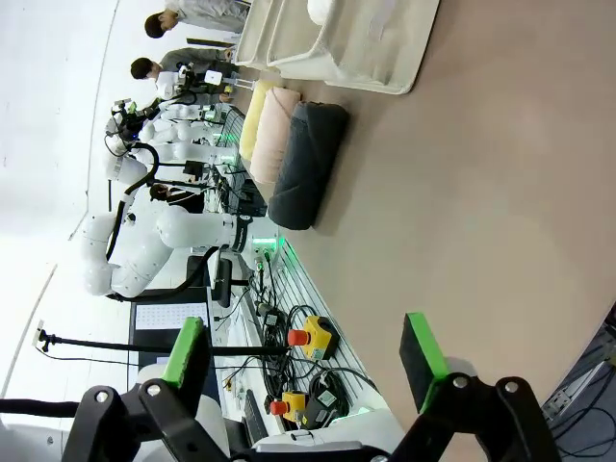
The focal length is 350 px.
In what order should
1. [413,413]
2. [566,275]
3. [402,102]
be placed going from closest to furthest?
[566,275] → [413,413] → [402,102]

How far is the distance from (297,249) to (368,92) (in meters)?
0.31

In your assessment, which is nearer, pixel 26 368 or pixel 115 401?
pixel 115 401

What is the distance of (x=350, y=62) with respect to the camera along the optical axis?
0.35 m

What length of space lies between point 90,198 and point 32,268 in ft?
4.58

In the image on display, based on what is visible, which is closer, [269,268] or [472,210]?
[472,210]

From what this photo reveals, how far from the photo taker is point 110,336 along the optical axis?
9.734 feet

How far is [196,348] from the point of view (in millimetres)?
117

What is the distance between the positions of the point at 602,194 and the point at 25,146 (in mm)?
5483

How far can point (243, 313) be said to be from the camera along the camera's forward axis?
4.707 feet

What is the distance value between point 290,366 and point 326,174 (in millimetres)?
653

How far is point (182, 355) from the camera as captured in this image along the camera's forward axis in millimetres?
107

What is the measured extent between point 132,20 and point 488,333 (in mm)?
5310

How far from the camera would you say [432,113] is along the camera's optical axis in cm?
34.7

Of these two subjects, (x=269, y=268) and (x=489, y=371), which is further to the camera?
(x=269, y=268)

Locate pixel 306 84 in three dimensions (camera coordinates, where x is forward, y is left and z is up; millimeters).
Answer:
(701, 5, 330)

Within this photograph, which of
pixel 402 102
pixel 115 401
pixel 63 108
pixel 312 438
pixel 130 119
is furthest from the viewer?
pixel 63 108

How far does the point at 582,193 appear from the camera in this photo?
192 millimetres

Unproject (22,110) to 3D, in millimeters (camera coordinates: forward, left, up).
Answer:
(3367, 3933, 1748)

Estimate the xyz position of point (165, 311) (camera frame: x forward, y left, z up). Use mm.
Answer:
(1386, 617, -317)

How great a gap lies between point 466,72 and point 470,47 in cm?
2.9

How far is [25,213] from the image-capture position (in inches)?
150.06

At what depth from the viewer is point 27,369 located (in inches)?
85.58
